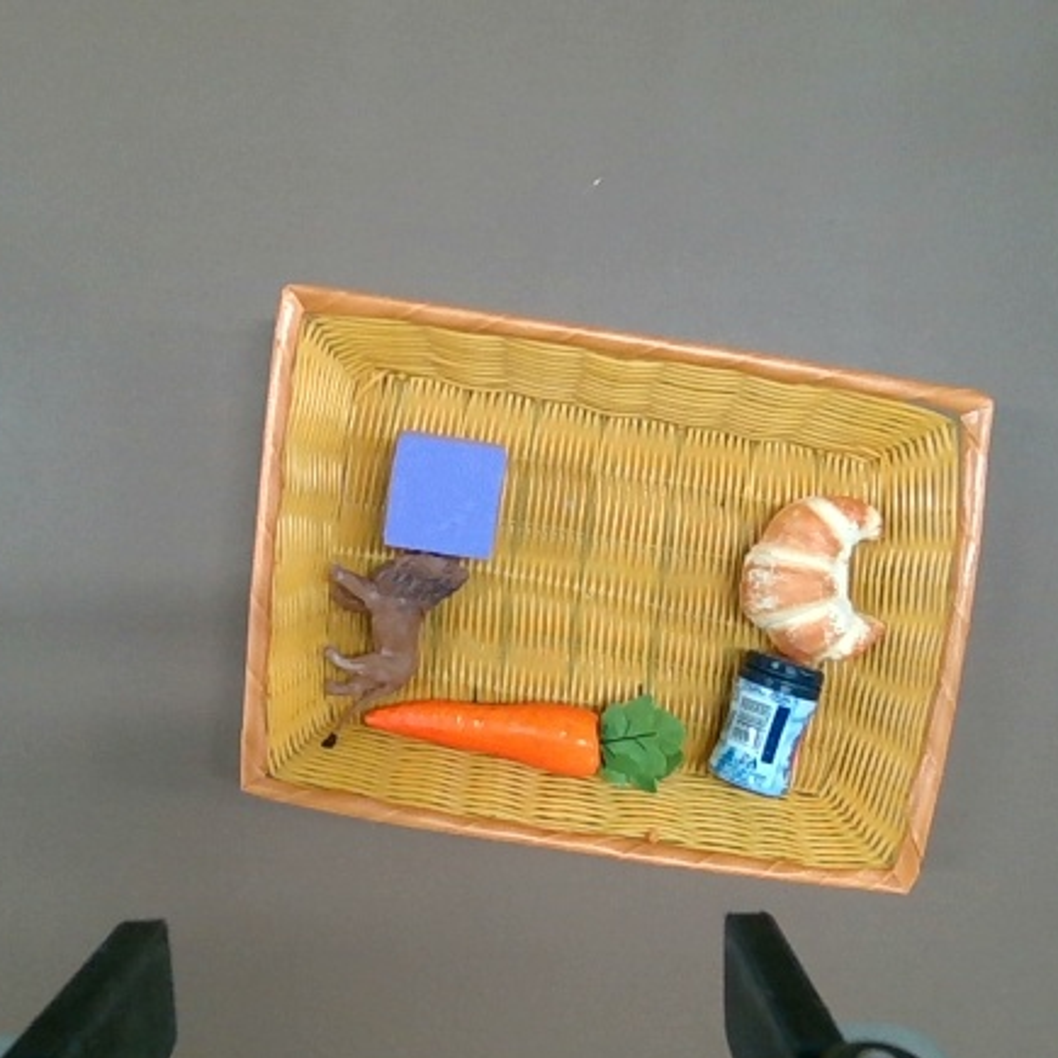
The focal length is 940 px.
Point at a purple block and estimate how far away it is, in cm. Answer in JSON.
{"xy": [446, 480], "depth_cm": 51.3}
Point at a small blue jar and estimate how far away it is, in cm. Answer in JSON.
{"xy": [777, 694], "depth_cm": 54.2}
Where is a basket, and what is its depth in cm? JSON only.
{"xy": [657, 451], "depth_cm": 56.9}
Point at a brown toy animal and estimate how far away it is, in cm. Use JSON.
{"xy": [414, 582], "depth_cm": 55.0}
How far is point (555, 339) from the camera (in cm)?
50.2
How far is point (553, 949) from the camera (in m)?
0.600
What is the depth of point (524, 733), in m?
0.561
